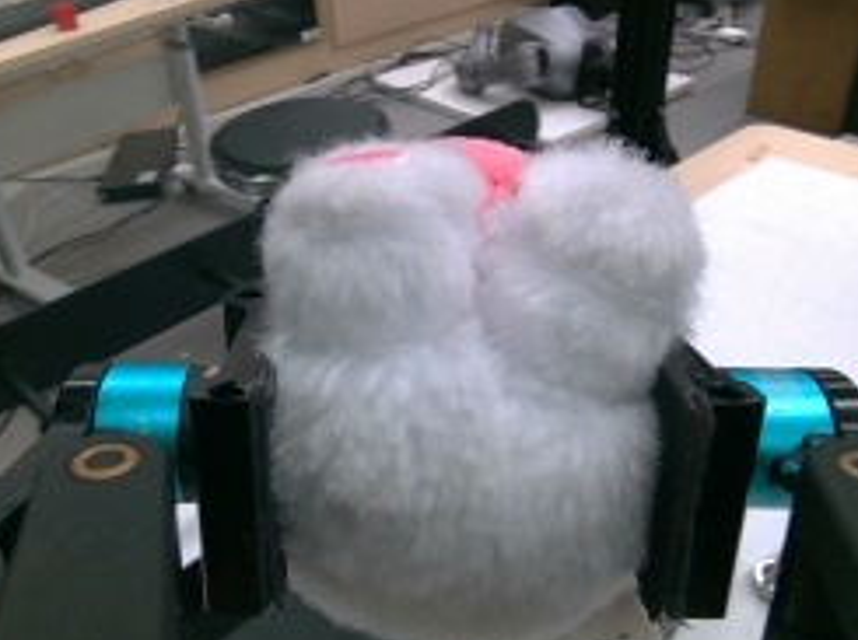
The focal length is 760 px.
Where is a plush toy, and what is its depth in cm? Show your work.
Position in the image: (485, 271)
Edges: (278, 396), (646, 396)
Size in pixels = 646 - 278 = 368 px
Actual size ≈ 3.9 cm
Distance = focal length × actual size / size in pixels = 760 × 3.9 / 368 = 8.1 cm
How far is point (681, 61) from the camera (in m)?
2.78
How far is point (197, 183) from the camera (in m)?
2.13
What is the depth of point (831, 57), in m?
2.09
